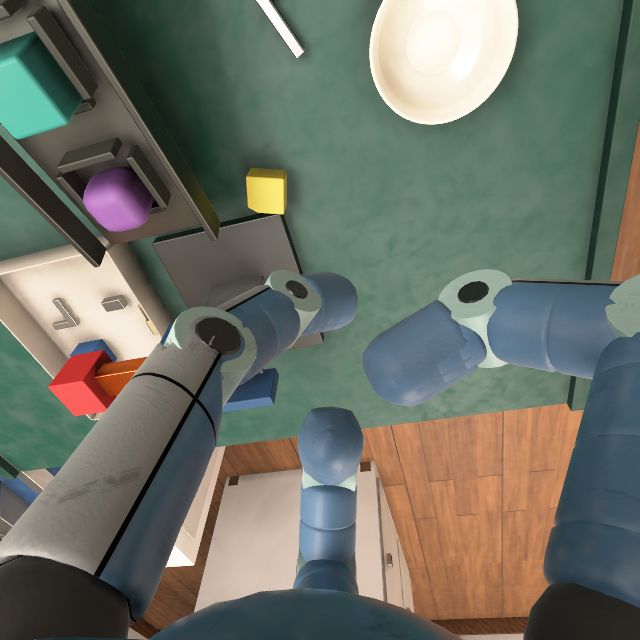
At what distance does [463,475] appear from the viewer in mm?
2267

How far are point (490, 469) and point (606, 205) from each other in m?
2.043

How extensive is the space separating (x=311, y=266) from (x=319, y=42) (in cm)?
26.1

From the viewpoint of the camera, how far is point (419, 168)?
49.4 cm

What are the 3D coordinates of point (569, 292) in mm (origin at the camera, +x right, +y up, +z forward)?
(46, 5, 77)

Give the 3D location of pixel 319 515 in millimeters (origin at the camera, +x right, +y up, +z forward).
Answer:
(0, -58, 124)

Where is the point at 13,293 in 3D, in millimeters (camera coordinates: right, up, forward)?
(-462, 40, 630)

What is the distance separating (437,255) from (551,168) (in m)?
0.162

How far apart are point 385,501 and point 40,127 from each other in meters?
2.333

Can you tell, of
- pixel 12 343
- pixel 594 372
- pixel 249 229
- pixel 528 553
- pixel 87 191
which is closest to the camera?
pixel 594 372

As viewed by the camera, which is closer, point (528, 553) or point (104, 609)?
point (104, 609)

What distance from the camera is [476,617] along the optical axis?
3.540 meters

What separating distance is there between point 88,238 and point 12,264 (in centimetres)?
19.2

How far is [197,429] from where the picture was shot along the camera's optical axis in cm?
6.8

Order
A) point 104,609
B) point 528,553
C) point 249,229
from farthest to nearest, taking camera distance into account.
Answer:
point 528,553 → point 249,229 → point 104,609

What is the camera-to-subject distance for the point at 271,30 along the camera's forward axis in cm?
41.8

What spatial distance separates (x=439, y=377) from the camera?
0.294 ft

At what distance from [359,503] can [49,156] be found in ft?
6.611

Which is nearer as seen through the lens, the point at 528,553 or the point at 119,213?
the point at 119,213

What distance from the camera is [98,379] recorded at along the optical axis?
0.509m

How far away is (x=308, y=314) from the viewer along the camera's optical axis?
0.109 meters

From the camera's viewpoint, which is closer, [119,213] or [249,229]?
[119,213]

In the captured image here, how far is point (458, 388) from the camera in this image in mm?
718
